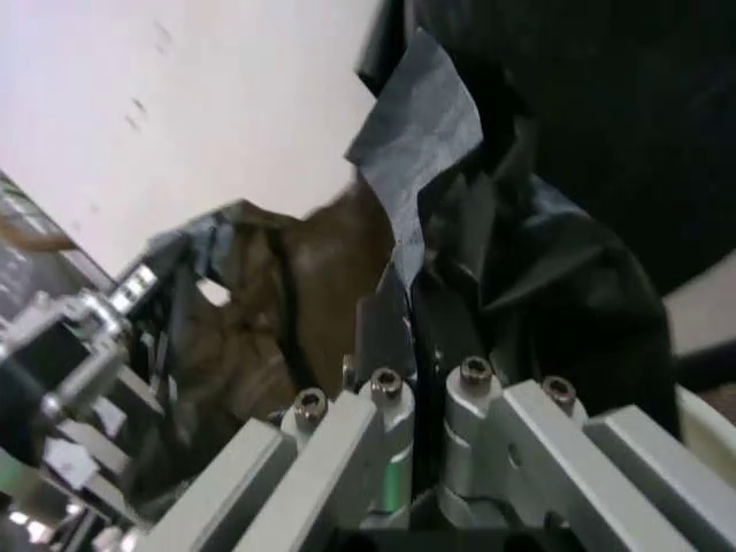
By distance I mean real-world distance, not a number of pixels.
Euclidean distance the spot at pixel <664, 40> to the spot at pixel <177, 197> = 559 mm
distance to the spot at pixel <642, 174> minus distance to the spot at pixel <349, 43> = -67 mm
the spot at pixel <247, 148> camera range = 459 mm
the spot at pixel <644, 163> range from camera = 289 mm
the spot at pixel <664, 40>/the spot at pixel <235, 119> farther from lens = the spot at pixel <235, 119>
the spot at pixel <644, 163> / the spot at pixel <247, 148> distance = 405 mm
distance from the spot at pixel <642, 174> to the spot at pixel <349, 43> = 268 mm
